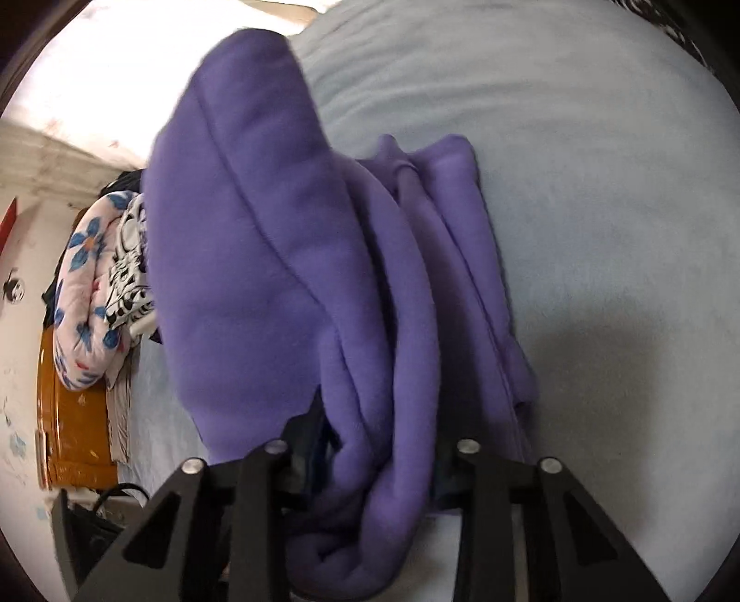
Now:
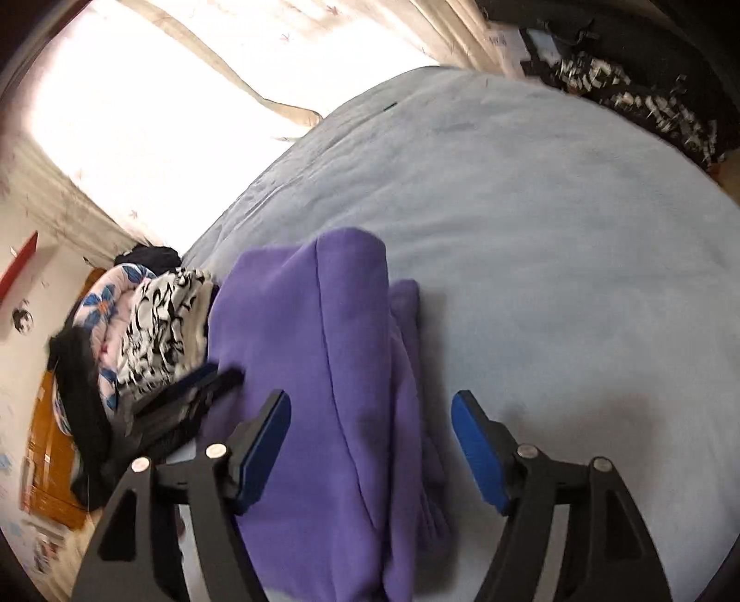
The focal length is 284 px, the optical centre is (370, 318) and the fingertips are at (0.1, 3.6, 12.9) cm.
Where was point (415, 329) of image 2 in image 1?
[477, 194]
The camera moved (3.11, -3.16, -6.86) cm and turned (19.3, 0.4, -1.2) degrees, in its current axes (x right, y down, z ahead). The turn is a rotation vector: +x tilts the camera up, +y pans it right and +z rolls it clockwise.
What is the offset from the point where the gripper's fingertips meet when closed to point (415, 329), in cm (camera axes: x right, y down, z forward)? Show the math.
Match in image 1: (477, 194)
Lens distortion: too large to triangulate
Estimated depth ≈ 23.9 cm
Right of the camera = (x - centre x) * depth / focal length = (415 - 370) * 23.9 / 284 = 3.8 cm
Down from the camera = (y - centre y) * depth / focal length = (329 - 318) * 23.9 / 284 = 0.9 cm
From the fingertips = (right, down, depth) - fingertips = (3.8, 0.9, 23.9) - (0.1, 3.6, 12.9) = (3.7, -2.7, 11.0) cm
Is that point where the fingertips would close? no
